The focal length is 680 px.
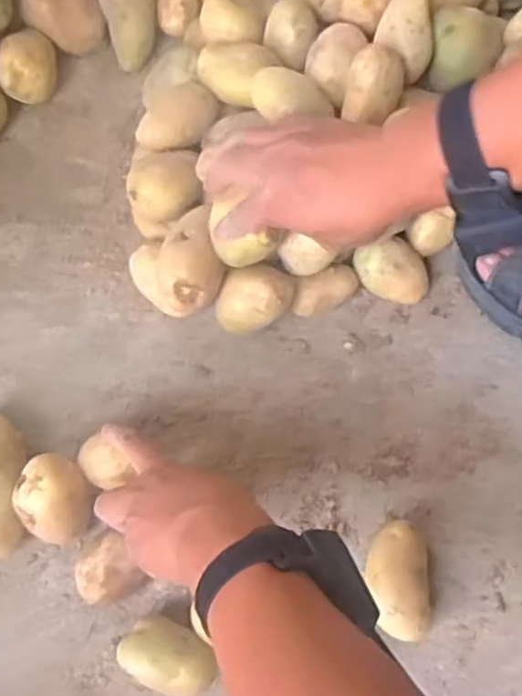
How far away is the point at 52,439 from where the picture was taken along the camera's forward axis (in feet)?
1.963

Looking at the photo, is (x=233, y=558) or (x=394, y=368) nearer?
(x=233, y=558)

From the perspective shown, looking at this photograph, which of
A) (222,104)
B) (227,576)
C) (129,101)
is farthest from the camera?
(129,101)

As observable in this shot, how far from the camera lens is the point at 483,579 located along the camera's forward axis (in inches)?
21.05

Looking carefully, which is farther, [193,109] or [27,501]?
[193,109]

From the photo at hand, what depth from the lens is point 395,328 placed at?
0.618 metres

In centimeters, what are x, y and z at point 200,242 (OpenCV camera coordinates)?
(-4.7, -8.2, 55.4)

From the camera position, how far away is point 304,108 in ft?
1.853

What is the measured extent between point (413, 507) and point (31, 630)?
0.325 metres

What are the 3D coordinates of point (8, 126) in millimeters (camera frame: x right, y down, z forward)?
(-247, -216, 711)

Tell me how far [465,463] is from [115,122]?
1.549 ft

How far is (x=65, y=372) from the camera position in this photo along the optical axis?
24.58 inches

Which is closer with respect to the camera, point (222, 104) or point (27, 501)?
point (27, 501)

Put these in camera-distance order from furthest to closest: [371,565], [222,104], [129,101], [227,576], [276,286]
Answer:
[129,101], [222,104], [276,286], [371,565], [227,576]

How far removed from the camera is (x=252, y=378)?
0.609 metres

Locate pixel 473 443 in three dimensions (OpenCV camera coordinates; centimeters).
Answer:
(18.2, 8.3, 57.1)

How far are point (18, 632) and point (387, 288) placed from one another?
1.367ft

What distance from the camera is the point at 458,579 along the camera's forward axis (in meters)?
0.535

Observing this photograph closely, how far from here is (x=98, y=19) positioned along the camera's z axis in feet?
2.338

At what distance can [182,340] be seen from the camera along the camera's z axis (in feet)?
2.055

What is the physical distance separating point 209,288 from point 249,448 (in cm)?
14.1

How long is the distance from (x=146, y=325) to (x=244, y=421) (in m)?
0.129

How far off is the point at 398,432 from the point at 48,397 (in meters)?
0.309
